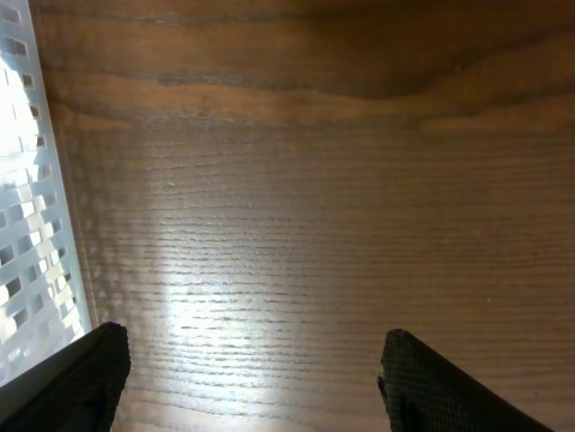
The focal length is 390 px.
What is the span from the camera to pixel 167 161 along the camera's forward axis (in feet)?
0.623

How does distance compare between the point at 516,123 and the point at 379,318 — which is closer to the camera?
the point at 516,123

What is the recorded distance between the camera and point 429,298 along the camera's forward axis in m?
0.210

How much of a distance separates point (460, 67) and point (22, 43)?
0.202 meters

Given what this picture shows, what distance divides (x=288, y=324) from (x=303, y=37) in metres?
0.145

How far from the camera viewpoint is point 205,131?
18.7cm

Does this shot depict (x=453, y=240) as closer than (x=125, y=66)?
No

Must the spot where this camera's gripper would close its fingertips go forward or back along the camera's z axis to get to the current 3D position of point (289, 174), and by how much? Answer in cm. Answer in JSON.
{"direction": "forward", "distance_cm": 9.8}

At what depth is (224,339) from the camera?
21.6 cm

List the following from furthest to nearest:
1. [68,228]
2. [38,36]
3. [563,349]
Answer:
[563,349]
[68,228]
[38,36]

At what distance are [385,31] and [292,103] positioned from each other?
5.1 centimetres

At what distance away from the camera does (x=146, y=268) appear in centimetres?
20.5

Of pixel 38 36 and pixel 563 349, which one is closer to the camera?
pixel 38 36

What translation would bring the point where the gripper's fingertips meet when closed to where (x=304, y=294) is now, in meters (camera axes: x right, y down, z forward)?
(0.018, 0.007, 0.115)

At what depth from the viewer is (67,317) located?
7.72 inches

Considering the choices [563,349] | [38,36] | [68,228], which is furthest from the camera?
[563,349]

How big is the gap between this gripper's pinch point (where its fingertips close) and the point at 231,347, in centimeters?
13.1

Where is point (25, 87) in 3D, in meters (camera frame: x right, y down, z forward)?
(-0.124, -0.061, 0.172)

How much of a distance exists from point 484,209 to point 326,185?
78 mm

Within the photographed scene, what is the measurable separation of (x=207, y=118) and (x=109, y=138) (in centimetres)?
5.1

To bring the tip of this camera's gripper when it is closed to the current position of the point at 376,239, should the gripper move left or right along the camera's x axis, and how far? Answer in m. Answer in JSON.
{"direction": "right", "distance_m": 0.053}

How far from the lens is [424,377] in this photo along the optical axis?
8.0 centimetres

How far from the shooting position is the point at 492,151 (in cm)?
19.1

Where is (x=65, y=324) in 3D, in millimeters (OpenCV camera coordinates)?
(-116, 57, 193)

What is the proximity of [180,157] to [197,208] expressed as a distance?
27 millimetres

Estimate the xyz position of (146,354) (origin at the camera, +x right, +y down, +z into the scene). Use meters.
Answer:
(-0.082, 0.080, 0.219)

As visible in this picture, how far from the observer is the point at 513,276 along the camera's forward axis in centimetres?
20.7
